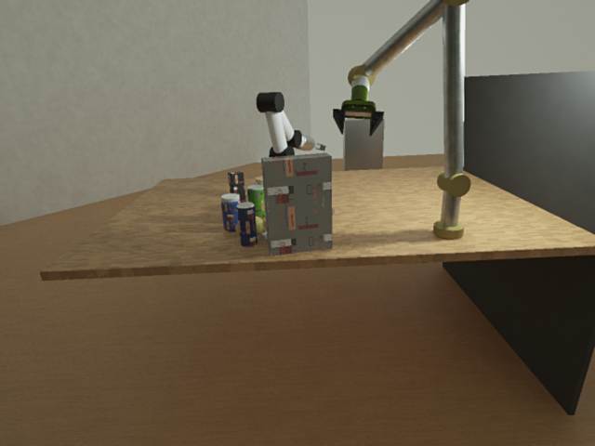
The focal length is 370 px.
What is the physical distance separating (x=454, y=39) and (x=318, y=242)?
64.9 centimetres

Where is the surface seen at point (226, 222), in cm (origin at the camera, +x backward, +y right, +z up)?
(-125.6, -24.3, 0.2)

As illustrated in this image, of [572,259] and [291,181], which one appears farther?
[572,259]

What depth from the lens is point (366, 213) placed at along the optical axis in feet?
4.57

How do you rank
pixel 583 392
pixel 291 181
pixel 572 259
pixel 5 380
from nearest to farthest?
pixel 291 181 < pixel 572 259 < pixel 583 392 < pixel 5 380

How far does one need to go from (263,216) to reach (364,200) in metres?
0.45

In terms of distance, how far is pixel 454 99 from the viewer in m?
1.00

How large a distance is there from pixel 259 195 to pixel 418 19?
2.385 feet

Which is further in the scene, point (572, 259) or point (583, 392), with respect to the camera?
point (583, 392)

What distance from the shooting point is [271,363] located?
1.56 m

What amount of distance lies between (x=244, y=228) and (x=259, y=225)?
0.10 m

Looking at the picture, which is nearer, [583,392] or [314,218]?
[314,218]

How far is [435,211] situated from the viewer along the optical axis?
137.9cm

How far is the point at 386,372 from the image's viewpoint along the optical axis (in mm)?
1492

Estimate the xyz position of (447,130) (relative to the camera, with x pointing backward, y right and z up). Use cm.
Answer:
(-104.2, 42.5, 26.2)

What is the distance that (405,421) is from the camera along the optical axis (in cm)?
127.3

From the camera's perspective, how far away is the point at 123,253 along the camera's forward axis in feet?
3.74

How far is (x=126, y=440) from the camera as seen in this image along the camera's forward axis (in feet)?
4.09

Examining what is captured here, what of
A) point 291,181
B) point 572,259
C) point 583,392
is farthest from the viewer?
point 583,392

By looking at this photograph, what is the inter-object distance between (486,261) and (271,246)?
3.990ft

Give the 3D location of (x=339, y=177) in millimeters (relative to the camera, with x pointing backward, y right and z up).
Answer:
(-1943, 223, 243)

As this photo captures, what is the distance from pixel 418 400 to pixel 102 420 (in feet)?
3.78

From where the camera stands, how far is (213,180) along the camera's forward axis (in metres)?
1.98
